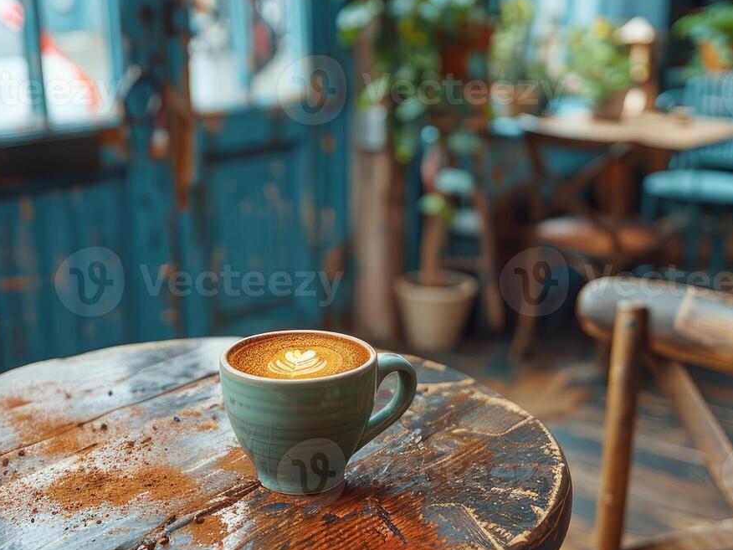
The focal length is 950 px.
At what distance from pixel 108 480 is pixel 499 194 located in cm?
297

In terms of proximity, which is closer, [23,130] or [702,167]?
[23,130]

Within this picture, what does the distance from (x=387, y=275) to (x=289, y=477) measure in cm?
278

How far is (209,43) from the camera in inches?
117

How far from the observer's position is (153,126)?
2779 millimetres

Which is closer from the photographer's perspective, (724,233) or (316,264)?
(316,264)

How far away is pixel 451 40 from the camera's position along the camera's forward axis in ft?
10.7

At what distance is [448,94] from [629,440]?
7.14 feet

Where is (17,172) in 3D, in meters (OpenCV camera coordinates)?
(-0.89, -0.26, 2.44)

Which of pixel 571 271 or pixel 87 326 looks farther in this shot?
pixel 571 271

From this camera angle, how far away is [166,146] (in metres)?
2.83

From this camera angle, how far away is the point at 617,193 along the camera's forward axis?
3.36 metres

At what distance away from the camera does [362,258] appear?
363cm

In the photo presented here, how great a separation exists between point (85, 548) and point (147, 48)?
2179mm

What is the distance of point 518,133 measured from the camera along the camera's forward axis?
3438 mm

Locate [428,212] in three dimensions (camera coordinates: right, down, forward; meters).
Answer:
(0.23, -0.23, 3.51)

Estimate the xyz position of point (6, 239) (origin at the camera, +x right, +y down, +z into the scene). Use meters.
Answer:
(-0.92, -0.09, 2.45)

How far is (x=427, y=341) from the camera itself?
3.58 metres

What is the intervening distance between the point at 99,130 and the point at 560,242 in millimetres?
1603

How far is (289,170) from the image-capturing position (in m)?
3.36

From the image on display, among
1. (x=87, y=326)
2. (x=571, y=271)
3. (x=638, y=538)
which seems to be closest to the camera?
(x=638, y=538)

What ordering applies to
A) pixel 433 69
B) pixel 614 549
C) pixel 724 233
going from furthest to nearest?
pixel 724 233, pixel 433 69, pixel 614 549

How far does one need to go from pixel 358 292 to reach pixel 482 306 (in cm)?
52
